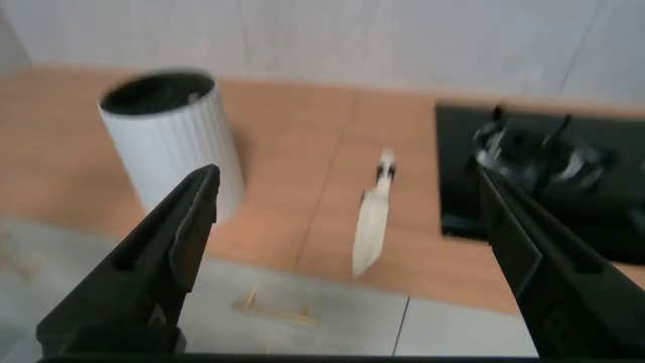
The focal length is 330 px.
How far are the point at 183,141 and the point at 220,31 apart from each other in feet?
2.003

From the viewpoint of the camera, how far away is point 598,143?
0.654 meters

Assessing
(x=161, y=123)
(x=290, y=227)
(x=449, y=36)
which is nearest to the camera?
(x=161, y=123)

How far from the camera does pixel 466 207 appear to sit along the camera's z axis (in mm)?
523

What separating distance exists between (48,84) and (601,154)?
1.382 metres

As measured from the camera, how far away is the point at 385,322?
1.307 feet

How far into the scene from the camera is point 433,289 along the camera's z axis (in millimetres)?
419

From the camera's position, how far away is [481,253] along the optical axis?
0.458 metres

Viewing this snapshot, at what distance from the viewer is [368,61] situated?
84.3 cm

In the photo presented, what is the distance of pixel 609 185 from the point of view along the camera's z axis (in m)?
0.558

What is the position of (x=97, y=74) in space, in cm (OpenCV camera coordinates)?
(-68.1, -33.0, 99.4)

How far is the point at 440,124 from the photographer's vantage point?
0.714 m

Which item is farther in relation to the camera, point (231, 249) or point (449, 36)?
point (449, 36)

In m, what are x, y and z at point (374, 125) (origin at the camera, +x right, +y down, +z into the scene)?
(0.118, -0.124, 0.723)

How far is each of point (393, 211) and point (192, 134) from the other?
0.315 m

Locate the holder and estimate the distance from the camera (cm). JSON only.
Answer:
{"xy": [173, 135], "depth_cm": 38.4}

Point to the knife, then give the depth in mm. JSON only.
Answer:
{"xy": [372, 216], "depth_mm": 497}

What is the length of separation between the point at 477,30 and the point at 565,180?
39.4cm

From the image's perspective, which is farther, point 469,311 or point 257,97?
point 257,97
